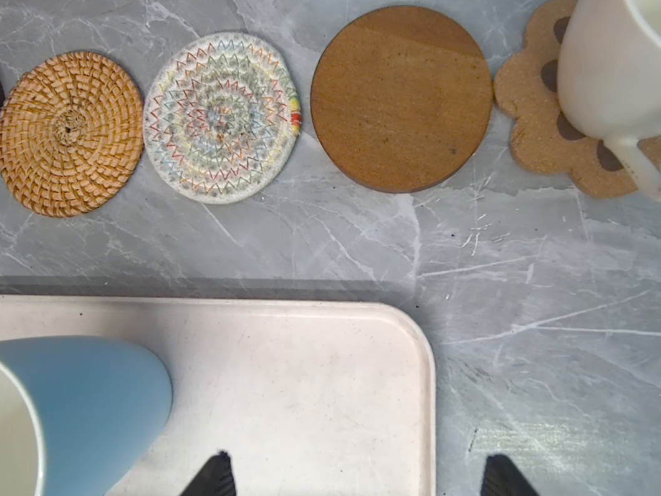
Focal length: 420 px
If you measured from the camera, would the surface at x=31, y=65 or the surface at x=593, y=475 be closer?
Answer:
surface at x=593, y=475
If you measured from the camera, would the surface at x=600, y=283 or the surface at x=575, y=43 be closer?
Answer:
surface at x=575, y=43
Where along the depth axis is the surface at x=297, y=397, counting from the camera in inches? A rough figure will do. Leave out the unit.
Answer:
10
